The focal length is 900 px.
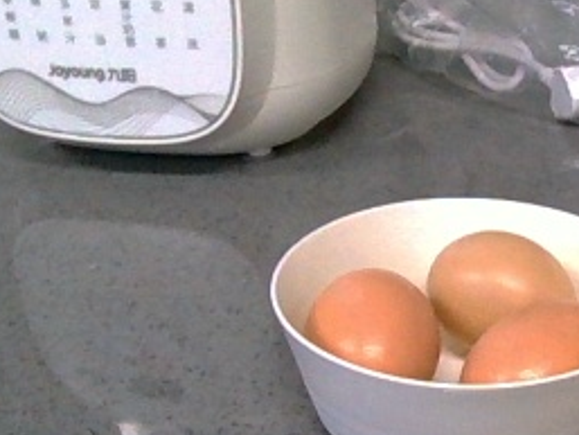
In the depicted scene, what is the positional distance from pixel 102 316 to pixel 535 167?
0.244 meters

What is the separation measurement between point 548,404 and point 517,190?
244 millimetres

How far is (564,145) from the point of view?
507 millimetres

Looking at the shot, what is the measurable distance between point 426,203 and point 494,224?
2.5 centimetres

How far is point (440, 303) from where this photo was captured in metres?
0.295

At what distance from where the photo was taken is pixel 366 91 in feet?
2.019

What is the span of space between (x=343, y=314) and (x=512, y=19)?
0.400 metres

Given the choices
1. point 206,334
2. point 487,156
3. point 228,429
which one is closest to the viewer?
point 228,429

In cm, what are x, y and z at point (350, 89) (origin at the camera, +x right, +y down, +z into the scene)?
(3.6, -7.3, 52.9)

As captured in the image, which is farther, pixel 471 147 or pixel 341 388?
pixel 471 147

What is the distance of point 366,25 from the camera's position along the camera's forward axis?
543mm

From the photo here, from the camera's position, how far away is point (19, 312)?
37.1cm

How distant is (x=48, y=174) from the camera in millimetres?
504

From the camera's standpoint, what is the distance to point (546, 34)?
0.561m

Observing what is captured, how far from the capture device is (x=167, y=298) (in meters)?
0.371

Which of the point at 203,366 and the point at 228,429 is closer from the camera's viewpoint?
the point at 228,429

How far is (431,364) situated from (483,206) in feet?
0.241

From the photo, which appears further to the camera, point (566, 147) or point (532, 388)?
point (566, 147)

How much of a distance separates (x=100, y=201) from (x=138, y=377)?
0.164 meters

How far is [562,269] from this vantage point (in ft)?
0.956

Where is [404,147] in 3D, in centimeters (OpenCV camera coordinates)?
(6.6, -3.9, 51.5)

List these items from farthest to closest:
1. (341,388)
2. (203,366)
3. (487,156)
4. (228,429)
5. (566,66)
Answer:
(566,66) > (487,156) > (203,366) > (228,429) > (341,388)

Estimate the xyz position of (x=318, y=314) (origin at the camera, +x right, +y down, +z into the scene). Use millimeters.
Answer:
(9, 29, 275)
